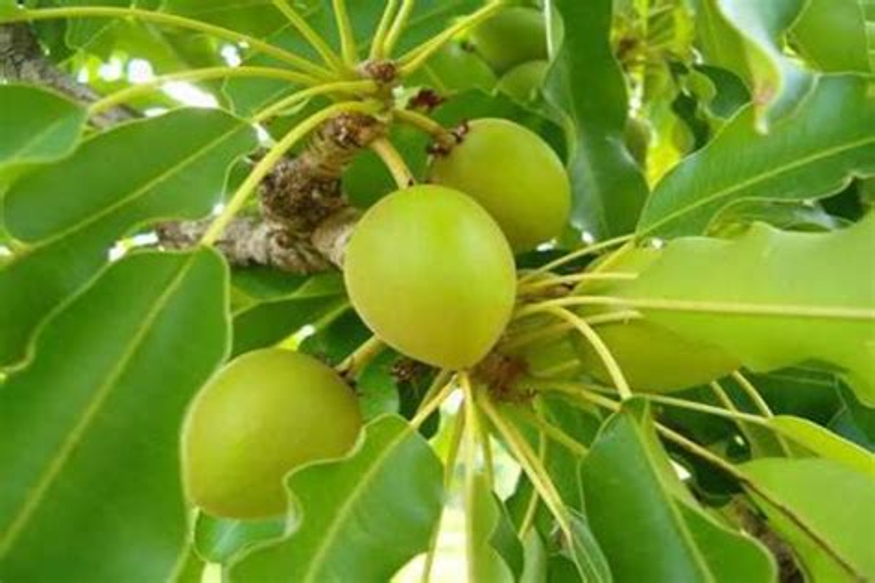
the green fruit at <432, 275> further than 1000 millimetres from cam Nope
Checking: how far is the leaf petiole at <198, 78> from my camera right now? 556 millimetres
What's the spatial distance between pixel <781, 275> and pixel <69, 344>? 164 millimetres
How far away does pixel <781, 275> sit from the point where this was shot? 509 millimetres
Does pixel <69, 344> lie beyond 700 millimetres of the camera? Nope
